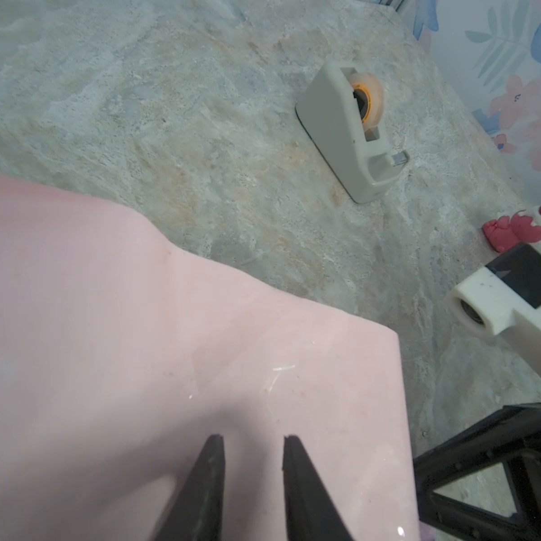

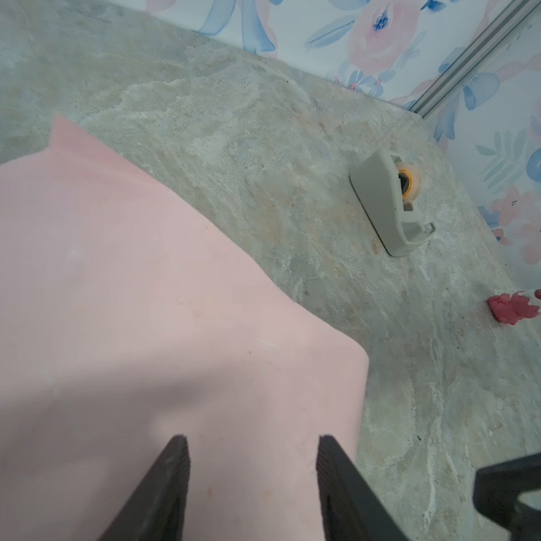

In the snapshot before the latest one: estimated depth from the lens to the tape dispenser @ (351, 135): 27.3 centimeters
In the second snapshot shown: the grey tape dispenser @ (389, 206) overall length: 11.8 centimeters
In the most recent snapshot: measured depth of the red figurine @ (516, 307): 41.7 centimeters
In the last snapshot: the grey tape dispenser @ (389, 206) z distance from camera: 36.1 centimeters
